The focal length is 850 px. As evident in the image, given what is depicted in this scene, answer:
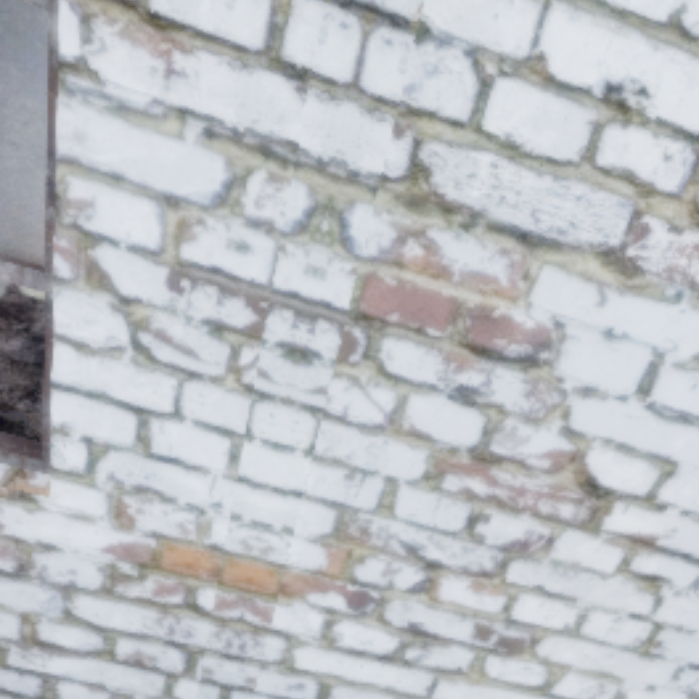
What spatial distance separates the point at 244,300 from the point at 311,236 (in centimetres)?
39

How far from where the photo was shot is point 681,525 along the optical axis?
3692 mm

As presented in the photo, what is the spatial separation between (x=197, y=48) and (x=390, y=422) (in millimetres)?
1540

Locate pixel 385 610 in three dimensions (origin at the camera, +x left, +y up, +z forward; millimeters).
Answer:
(-189, -1344, 4232)

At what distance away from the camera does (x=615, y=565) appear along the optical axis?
3.86 m

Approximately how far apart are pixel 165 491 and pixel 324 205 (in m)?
1.59

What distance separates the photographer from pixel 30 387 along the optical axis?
23.5ft

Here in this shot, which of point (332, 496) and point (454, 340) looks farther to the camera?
point (332, 496)

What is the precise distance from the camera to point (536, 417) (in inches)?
140

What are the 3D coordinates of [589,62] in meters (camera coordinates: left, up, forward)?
(-0.82, 0.94, 2.90)

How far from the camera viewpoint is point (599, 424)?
352 cm

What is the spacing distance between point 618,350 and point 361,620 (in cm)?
198

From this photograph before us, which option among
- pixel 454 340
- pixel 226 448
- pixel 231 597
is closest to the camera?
pixel 454 340

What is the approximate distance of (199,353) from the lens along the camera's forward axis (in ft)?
12.1

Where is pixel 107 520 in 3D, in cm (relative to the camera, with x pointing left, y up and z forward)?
(110, -84, 421)

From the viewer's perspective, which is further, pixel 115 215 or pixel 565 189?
pixel 115 215

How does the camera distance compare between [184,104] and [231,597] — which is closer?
[184,104]

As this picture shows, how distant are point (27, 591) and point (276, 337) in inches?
80.8

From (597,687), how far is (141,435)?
2.67m

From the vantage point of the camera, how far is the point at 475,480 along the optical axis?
3763 millimetres

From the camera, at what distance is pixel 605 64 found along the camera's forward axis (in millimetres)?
2892

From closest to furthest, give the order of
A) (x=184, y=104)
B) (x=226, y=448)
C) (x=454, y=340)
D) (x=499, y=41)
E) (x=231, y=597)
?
(x=499, y=41), (x=184, y=104), (x=454, y=340), (x=226, y=448), (x=231, y=597)

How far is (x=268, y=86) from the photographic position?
315cm
